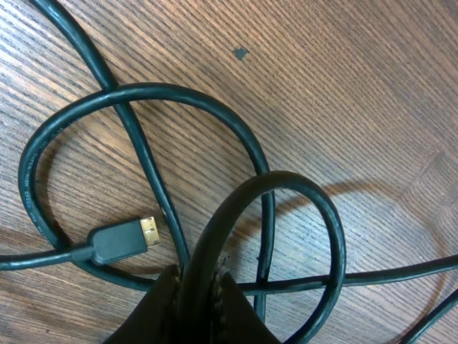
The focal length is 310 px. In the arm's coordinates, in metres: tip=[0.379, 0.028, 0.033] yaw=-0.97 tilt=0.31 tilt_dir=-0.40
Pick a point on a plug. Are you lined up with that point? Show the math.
Plug: at (119, 240)
Going straight down, the gripper lands at: (173, 224)
Error right in the picture ≈ -0.023 m
Error up in the picture ≈ -0.001 m
Picture right, in the arm's axes = (cos(yaw), sin(yaw)) = (cos(-0.97), sin(-0.97)) = (0.565, -0.825)
Picture up, in the arm's axes = (-sin(yaw), cos(yaw)) = (0.825, 0.565)
Move = error right × picture right + error up × picture up = -0.023 × (0.565, -0.825) + (-0.001) × (0.825, 0.565) = (-0.014, 0.018) m
New position = tip + move = (0.379, 0.028) + (-0.014, 0.018) = (0.365, 0.046) m
Distance to move = √((-0.014)² + 0.018²) = 0.023 m
Lined up (within 0.02 m)? 0.023 ≥ 0.02, so no
